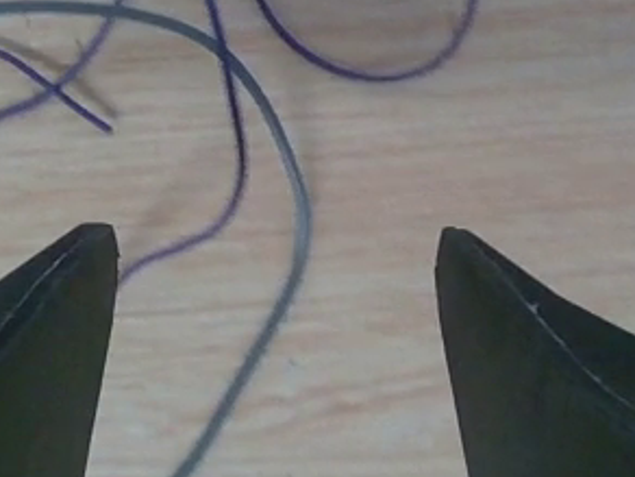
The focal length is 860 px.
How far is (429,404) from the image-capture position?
0.21 meters

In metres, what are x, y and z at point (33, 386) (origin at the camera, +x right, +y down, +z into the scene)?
(-0.034, 0.018, 0.105)

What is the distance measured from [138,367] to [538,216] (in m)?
0.10

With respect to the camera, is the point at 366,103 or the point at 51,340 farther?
the point at 366,103

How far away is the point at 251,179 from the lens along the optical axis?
8.00 inches

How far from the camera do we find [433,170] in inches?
7.95

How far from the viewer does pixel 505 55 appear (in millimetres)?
198

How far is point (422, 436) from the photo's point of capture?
0.692 ft

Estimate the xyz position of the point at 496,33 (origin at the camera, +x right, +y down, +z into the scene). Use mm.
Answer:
(42, -48, 197)

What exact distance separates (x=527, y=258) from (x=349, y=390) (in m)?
0.05

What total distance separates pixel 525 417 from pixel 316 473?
12.5 cm

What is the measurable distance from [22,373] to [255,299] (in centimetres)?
10.8

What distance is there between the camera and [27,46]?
0.655 ft

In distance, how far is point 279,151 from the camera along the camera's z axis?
20.2 cm

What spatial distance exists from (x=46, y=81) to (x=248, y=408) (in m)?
0.09

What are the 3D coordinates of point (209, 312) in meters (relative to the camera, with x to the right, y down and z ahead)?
(-0.026, 0.017, 0.208)

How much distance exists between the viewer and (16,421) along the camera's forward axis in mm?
100

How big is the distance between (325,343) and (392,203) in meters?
0.04

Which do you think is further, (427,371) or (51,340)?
(427,371)

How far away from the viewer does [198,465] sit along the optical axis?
0.699ft
